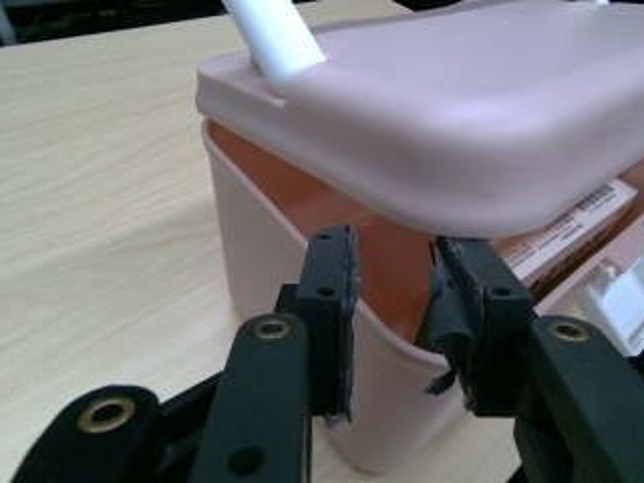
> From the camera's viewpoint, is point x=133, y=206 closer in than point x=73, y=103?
Yep
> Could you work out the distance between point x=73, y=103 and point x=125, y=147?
4 inches
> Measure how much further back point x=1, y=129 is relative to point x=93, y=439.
13 inches
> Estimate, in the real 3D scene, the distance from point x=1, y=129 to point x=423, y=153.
16 inches
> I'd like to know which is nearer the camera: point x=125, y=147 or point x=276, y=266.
Point x=276, y=266
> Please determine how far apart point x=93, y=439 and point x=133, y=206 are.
12 inches
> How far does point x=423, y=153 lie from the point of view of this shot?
4 inches
